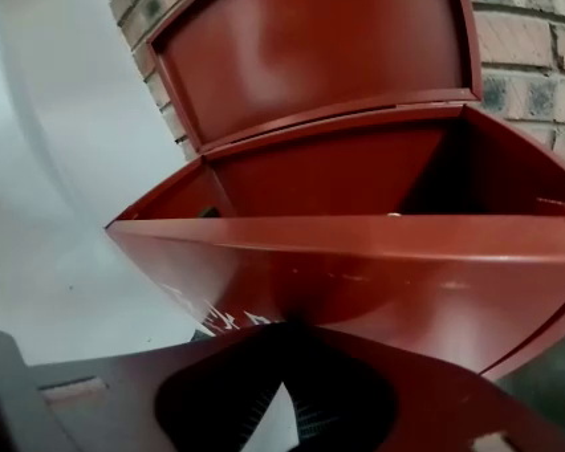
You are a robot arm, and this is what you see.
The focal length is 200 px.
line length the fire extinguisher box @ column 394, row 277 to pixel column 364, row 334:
1.9 inches
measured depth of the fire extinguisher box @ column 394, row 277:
2.3 inches
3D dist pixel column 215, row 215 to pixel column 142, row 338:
16.3 inches
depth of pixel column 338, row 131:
7.5 inches
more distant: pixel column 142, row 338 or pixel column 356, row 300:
pixel column 142, row 338
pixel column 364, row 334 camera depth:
3.4 inches
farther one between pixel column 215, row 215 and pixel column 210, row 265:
pixel column 215, row 215
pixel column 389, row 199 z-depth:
8.6 inches
